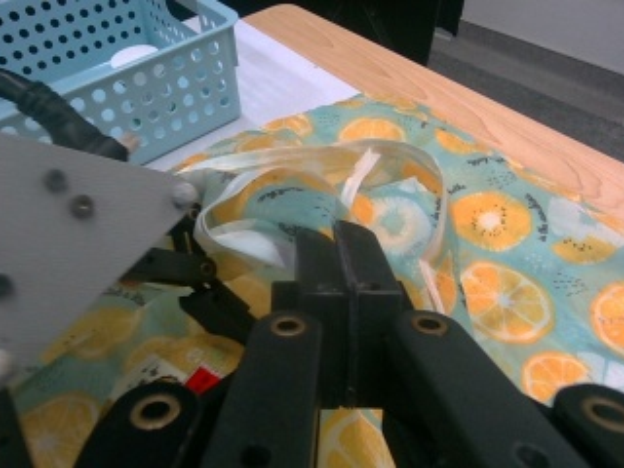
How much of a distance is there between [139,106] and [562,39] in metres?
1.598

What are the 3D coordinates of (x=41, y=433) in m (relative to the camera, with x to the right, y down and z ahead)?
(-0.133, 0.098, 0.201)

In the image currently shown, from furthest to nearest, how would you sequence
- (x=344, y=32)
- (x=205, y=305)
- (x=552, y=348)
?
(x=344, y=32) → (x=552, y=348) → (x=205, y=305)

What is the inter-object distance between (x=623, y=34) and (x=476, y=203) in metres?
1.440

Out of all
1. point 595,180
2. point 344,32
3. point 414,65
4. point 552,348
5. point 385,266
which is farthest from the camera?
point 344,32

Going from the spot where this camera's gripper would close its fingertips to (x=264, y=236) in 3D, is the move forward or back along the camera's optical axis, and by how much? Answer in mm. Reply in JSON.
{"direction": "forward", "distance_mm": 37}

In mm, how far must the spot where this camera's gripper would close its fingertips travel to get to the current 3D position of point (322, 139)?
228

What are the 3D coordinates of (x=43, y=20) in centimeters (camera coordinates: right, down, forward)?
(-25.7, -20.5, 39.2)

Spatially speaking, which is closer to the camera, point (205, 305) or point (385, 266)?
point (385, 266)

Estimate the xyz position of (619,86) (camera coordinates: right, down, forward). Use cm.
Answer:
(97.3, -46.8, 137.8)

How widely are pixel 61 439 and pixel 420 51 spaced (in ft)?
4.522

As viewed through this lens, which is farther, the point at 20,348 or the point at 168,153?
the point at 168,153

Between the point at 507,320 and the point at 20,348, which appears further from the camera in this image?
the point at 507,320

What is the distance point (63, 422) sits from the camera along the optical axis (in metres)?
0.205

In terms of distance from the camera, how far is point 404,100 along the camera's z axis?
1.290 feet

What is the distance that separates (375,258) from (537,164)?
0.294 meters

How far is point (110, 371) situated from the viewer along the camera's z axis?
0.221m

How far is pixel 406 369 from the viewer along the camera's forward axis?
0.217 ft

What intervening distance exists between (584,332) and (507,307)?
3.7 cm

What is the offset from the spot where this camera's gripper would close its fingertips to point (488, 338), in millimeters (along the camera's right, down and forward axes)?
(85, 46, 104)

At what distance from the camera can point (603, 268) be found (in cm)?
24.1

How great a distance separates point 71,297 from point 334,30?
1.614 feet

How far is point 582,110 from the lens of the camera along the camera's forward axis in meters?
1.373

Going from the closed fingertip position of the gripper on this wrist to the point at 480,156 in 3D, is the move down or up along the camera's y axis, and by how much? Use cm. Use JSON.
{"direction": "up", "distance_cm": 6.1}

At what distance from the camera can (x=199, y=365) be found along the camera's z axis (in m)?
0.219

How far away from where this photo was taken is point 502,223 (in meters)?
0.267

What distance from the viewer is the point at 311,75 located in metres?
0.407
